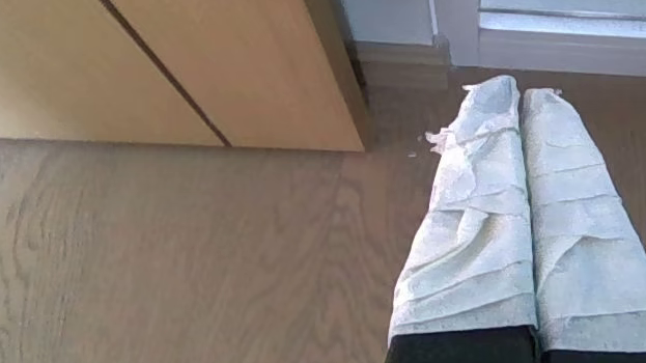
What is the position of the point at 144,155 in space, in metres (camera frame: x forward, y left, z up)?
(0.832, 0.200, 0.032)

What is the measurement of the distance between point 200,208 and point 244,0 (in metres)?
0.342

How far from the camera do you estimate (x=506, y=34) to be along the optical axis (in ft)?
2.426

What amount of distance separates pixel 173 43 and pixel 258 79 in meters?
0.081

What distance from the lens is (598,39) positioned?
0.713 meters

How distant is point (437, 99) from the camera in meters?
0.796

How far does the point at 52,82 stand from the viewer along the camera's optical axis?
68.7cm

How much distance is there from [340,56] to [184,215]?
0.288 metres

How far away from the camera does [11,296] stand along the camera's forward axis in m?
0.811

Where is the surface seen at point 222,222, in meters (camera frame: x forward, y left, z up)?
(0.785, 0.106, -0.044)

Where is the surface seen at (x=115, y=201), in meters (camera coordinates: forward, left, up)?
(0.820, 0.227, -0.021)

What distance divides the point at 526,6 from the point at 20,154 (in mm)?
616

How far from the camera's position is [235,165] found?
2.644ft

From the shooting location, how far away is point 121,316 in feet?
2.539

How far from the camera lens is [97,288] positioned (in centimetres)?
79.1

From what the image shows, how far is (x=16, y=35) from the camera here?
0.604 meters

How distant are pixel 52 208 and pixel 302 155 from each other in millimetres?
287

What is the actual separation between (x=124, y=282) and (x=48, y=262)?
94 millimetres
